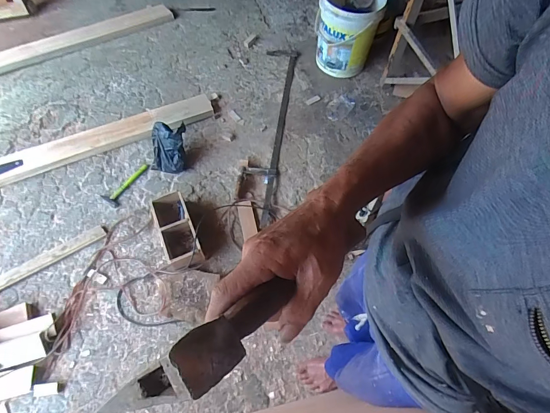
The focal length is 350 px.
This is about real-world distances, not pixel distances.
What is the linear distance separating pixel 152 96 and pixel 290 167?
808 mm

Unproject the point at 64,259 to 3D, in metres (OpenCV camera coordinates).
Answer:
(-0.803, 0.201, 1.382)

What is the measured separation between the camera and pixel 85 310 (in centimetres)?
129.7

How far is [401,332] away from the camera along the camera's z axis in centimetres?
41.6

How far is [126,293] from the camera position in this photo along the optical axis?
1317 mm

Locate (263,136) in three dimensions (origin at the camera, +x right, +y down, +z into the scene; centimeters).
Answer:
(-5.3, -33.0, 167.0)

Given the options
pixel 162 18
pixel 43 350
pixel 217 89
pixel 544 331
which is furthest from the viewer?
pixel 162 18

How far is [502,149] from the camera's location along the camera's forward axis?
24.4 cm

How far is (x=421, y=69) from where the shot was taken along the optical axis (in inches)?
79.12

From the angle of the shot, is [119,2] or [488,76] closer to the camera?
[488,76]

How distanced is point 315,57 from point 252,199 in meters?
0.920

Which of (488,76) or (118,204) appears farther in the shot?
(118,204)

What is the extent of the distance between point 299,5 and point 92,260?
6.101ft

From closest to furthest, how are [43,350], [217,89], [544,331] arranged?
1. [544,331]
2. [43,350]
3. [217,89]

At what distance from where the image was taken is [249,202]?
147.4 centimetres

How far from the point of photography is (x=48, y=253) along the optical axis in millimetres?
1390

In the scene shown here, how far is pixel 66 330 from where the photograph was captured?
4.133 ft

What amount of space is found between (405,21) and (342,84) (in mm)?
454

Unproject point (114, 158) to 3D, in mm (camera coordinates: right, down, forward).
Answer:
(-716, -216, 1602)

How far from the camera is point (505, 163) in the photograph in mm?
236

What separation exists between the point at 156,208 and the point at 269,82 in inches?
35.60

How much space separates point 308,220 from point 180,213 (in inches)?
46.75

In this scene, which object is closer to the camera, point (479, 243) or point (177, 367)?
point (177, 367)
